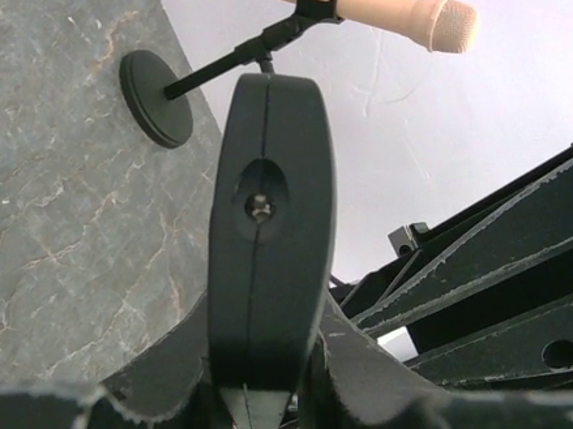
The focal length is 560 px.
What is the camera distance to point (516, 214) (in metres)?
0.168

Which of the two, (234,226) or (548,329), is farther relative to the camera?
(548,329)

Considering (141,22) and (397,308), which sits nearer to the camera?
(397,308)

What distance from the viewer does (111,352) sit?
1.433ft

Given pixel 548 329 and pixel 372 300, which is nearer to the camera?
pixel 548 329

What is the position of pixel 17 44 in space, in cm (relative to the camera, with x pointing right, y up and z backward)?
(-22.2, 14.0, -45.5)

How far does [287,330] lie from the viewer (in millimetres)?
71

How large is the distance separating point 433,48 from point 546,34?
30.5 centimetres

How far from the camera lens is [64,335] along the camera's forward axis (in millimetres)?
396

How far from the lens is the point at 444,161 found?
796mm

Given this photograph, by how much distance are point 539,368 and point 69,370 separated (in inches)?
12.96

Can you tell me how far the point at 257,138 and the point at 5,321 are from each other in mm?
344

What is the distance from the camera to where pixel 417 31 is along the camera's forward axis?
50.4 cm

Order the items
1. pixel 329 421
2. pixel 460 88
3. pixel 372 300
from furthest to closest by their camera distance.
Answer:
pixel 460 88, pixel 372 300, pixel 329 421

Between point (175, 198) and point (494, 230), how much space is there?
1.554ft

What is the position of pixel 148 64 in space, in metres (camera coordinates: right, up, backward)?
(-0.155, 0.168, -0.624)

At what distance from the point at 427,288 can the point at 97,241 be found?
14.12 inches

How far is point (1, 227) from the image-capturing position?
377 millimetres

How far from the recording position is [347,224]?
0.856 meters

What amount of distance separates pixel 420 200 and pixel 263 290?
2.545 ft

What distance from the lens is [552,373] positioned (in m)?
0.162

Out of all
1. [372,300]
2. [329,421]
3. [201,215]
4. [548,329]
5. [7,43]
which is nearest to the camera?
[329,421]

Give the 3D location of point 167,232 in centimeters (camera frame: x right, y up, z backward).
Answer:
(-12.1, -1.9, -57.1)
